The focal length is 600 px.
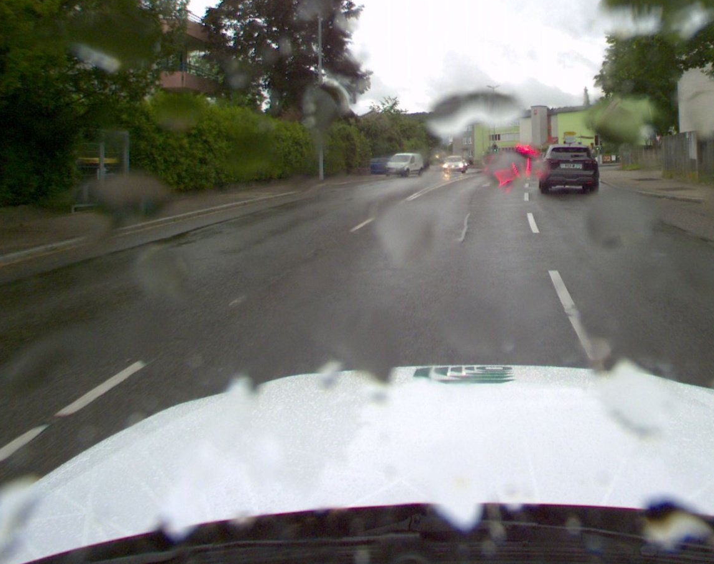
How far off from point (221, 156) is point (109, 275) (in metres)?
14.8

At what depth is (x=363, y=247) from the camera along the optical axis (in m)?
9.11

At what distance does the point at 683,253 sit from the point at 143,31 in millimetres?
10538

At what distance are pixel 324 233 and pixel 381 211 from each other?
3310 millimetres

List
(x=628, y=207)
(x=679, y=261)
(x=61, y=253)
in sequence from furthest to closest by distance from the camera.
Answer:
1. (x=628, y=207)
2. (x=61, y=253)
3. (x=679, y=261)

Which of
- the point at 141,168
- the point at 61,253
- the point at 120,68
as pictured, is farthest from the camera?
the point at 141,168

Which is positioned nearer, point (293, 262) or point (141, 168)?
point (293, 262)

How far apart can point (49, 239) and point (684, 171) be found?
781 inches

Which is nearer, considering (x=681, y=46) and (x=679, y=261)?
(x=679, y=261)

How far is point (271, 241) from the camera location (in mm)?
10450

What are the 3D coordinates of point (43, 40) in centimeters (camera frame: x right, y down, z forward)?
(-517, -399, 1034)

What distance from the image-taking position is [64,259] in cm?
997

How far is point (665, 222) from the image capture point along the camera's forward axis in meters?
10.9

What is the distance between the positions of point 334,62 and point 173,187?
16068 millimetres

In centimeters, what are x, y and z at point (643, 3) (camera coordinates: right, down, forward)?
(1202, -1132, 2220)

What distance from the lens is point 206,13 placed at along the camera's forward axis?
32.3m

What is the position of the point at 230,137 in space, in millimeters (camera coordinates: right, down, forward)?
(-4773, -5457, 23440)

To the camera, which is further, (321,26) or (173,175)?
(321,26)

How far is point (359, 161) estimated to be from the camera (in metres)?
41.3

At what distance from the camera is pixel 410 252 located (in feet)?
28.0

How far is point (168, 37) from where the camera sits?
13.3 meters

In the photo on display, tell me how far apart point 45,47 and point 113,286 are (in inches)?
208

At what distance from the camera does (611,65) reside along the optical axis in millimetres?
43851
